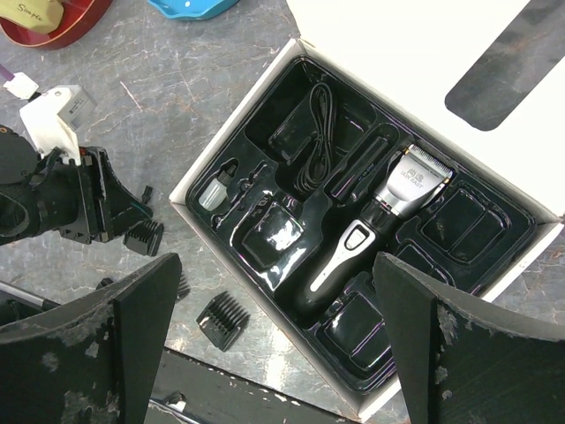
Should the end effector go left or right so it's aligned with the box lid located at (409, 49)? right
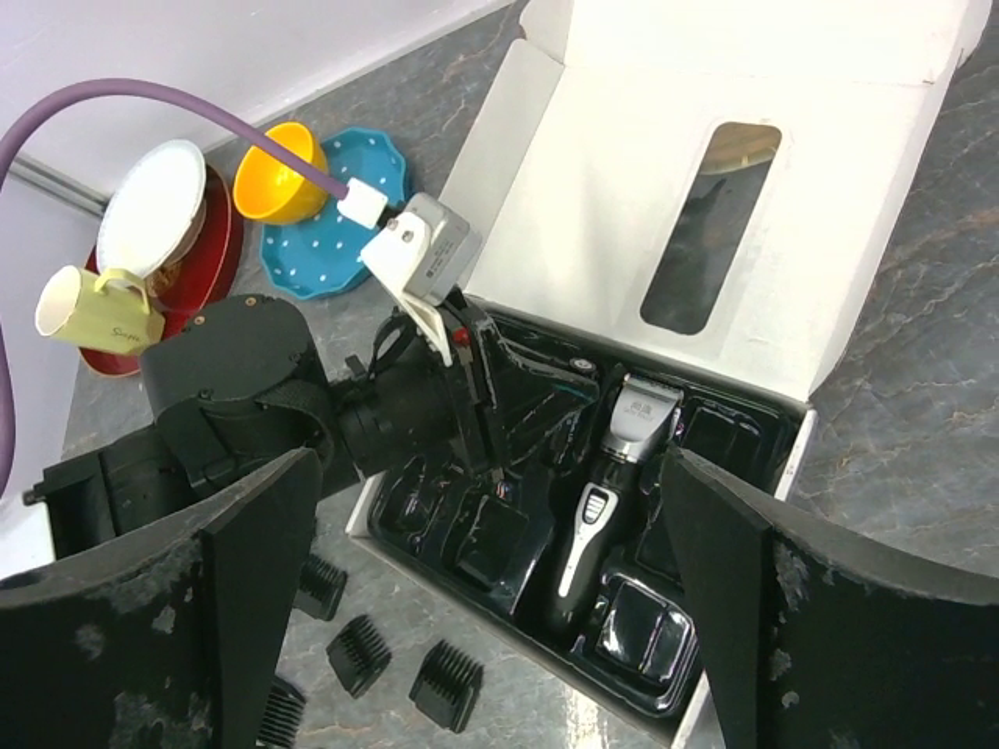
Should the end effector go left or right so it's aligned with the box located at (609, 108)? right
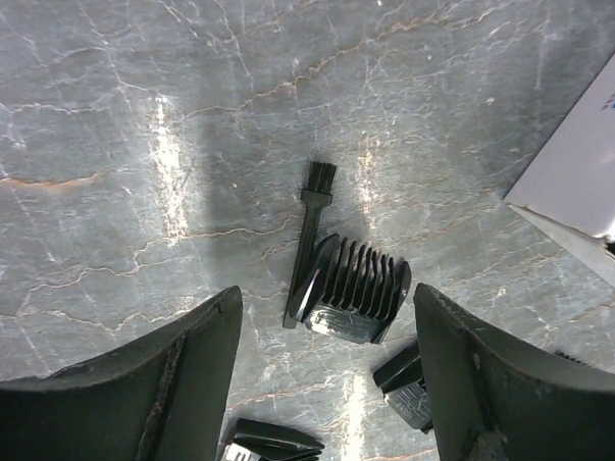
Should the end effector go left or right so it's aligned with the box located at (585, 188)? right
